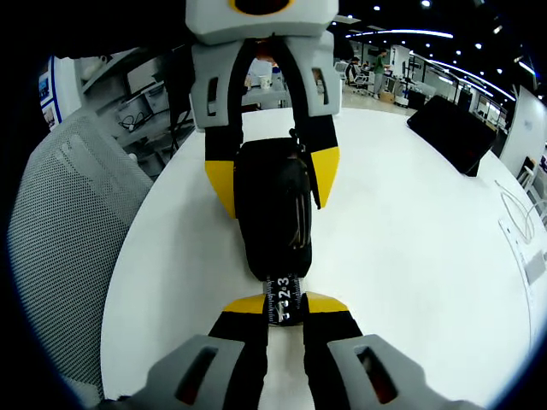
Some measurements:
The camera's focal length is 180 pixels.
> Please tell me whether point <262, 69> or point <161, 183> is farther from the camera.
Point <262, 69>.
> What's the camera's distance to point <211, 230>?
0.171 m.
> Which of the two, point <350, 78> or the case at <273, 208>, is further from the camera?
Point <350, 78>.
> Find the distance between the case at <273, 208> and point <309, 93>.
0.075 m.
> Could you estimate how far point <282, 323> is from the camera?
0.102 m.
> the depth at point <260, 79>?
0.879 m.
> how far point <282, 323> from point <260, 79>
1.161 m.
> What is the depth value of point <309, 93>?
0.095 m.
